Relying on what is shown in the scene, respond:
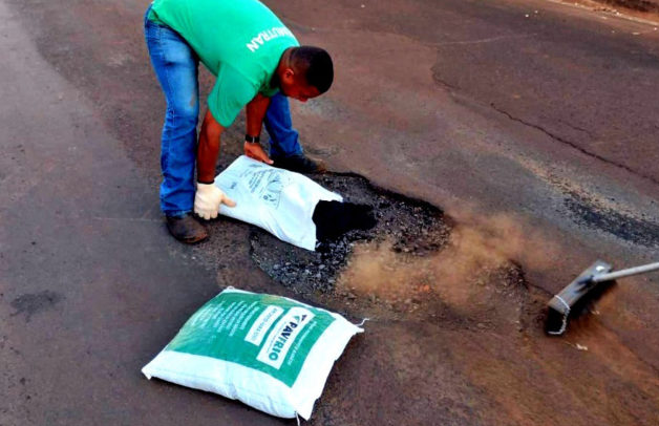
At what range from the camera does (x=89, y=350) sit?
105 inches

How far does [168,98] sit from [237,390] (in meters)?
1.55

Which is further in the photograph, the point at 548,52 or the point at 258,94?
the point at 548,52

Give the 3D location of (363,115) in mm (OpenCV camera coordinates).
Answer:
(255, -726, 4758)

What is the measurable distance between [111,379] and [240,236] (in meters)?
1.07

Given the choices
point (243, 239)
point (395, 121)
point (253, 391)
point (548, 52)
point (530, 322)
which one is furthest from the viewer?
point (548, 52)

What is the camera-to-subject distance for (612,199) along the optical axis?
12.1 ft

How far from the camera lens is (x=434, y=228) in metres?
3.48

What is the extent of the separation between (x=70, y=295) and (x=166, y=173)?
0.77m

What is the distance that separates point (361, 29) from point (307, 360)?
15.6 feet

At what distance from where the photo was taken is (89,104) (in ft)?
16.2

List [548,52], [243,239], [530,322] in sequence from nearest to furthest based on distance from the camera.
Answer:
[530,322] < [243,239] < [548,52]

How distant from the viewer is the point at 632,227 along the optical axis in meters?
3.46

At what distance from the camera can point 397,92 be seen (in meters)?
5.09

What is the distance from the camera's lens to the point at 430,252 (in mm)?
3286

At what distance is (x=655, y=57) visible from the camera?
5659 mm

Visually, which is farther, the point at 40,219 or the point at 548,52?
the point at 548,52

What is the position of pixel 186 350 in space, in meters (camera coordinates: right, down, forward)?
(-0.55, 0.53, 2.45)

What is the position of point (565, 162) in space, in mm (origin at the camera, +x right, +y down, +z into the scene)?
(1512, -327, 4085)

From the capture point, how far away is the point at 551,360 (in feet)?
8.55

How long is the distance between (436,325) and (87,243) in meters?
1.84

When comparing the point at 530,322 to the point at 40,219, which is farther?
the point at 40,219

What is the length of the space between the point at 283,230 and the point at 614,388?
166 centimetres
